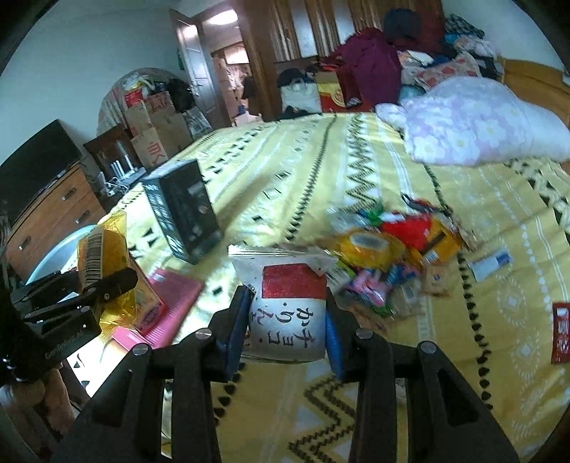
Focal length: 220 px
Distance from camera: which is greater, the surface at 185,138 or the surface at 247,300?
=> surface at 185,138
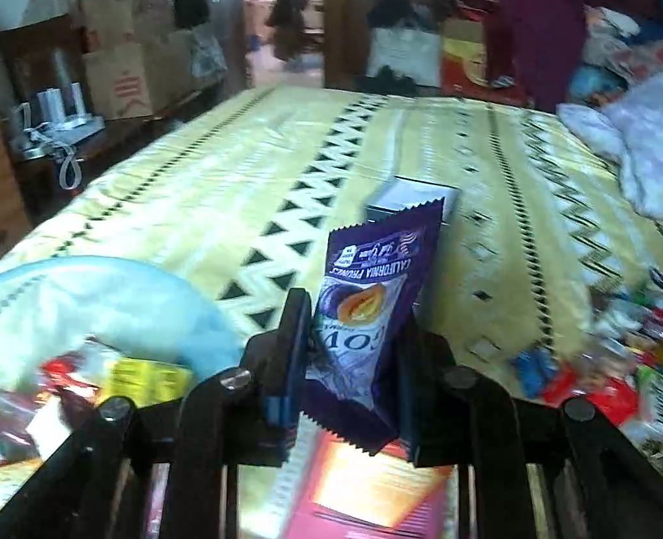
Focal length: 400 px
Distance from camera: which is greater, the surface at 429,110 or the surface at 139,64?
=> surface at 139,64
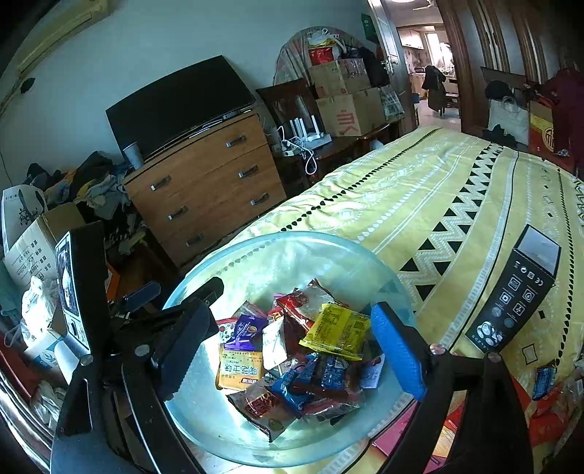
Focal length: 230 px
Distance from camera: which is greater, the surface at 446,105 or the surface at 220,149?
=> surface at 446,105
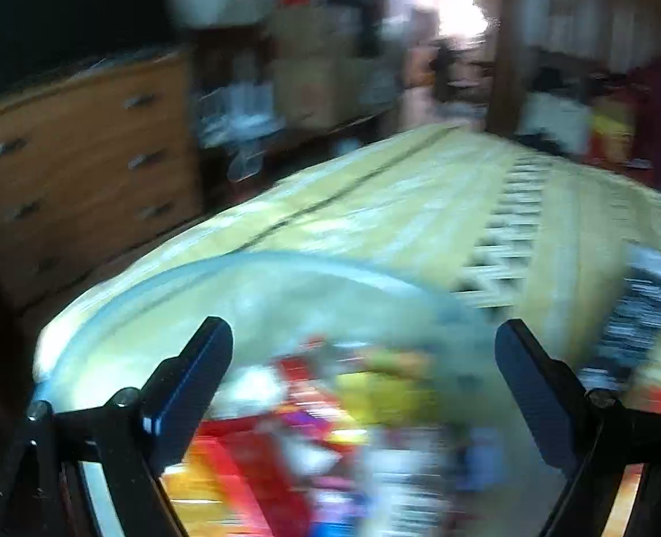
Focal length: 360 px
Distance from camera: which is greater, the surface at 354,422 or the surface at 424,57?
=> surface at 424,57
